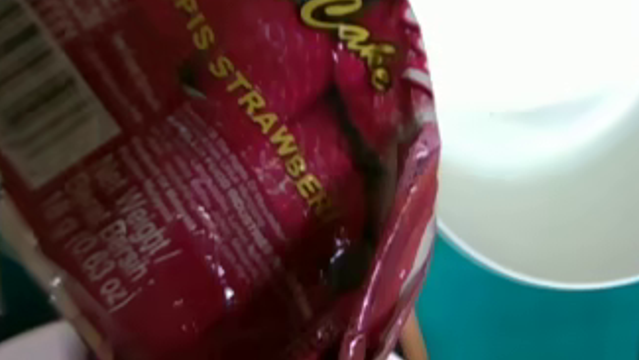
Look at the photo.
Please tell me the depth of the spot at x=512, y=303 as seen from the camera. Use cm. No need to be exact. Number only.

20

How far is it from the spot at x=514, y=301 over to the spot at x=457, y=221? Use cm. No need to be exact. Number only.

7

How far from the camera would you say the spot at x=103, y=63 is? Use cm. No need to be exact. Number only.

10

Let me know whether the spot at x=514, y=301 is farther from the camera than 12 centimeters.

yep

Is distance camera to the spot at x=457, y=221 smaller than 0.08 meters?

nope

